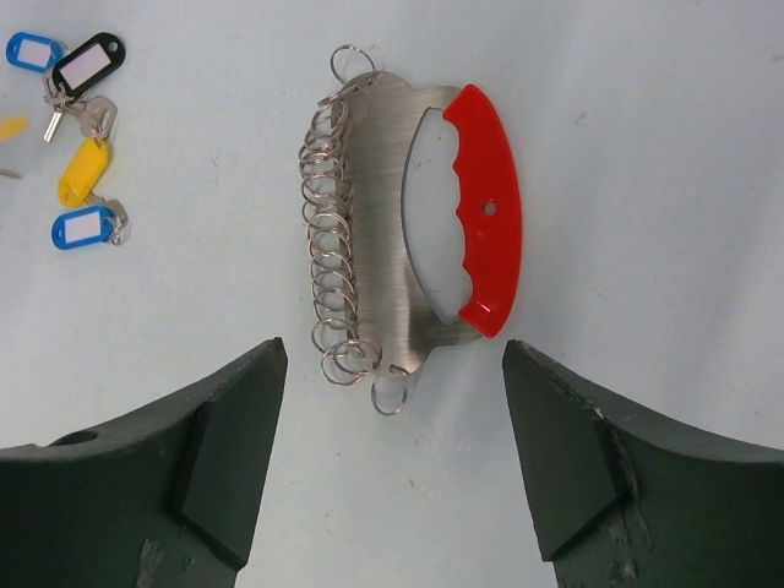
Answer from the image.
Input: Would a 40 cm advance of the TCP along its approach vector fall short of the black-tagged key @ (96,58)? Answer yes or no.
Output: no
Input: How far is the yellow-tagged key @ (88,164) from where the fingertips are?
Output: 24.6 cm
Input: What's the sideways correction so the jaws line up with the black-tagged key @ (96,58)?
Output: 17.8 cm left
